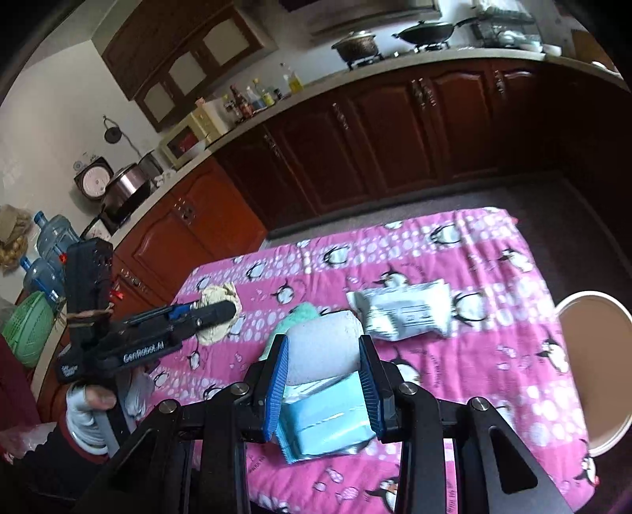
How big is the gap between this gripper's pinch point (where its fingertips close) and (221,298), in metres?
0.125

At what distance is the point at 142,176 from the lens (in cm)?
90.9

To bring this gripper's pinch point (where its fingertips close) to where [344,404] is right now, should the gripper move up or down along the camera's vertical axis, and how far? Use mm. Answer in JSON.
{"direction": "down", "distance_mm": 78}

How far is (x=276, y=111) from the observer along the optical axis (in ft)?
3.284

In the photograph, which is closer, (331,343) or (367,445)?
(331,343)

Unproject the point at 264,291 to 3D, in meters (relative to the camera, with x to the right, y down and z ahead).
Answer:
(-0.101, 0.021, 0.458)

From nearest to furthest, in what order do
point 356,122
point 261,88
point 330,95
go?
1. point 330,95
2. point 356,122
3. point 261,88

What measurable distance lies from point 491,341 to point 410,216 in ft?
3.790

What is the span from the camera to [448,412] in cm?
6.7

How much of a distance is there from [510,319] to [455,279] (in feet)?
0.312

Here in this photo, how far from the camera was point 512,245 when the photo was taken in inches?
10.41

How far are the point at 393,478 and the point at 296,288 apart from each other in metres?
0.330

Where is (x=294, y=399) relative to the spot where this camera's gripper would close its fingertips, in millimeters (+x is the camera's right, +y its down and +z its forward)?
(-24, 79, 88)

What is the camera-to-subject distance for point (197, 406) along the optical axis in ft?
0.235

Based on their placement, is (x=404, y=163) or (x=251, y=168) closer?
(x=404, y=163)

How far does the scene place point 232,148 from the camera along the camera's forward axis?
118.9 cm

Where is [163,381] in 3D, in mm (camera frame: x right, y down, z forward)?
(-331, 216, 417)

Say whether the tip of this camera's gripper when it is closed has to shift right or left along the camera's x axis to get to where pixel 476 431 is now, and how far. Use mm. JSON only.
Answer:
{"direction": "right", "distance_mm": 47}

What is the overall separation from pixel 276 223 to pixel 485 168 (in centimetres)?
134.4

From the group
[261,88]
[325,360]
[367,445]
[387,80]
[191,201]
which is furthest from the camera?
[261,88]

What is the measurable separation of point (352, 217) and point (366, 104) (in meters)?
0.696

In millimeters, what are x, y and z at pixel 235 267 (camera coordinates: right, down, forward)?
(-203, -35, 578)

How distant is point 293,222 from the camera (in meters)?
1.556

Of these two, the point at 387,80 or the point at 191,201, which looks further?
the point at 191,201

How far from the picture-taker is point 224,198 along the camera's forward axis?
1305 millimetres

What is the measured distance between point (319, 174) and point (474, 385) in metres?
1.282

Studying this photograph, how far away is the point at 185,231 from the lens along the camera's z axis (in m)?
1.048
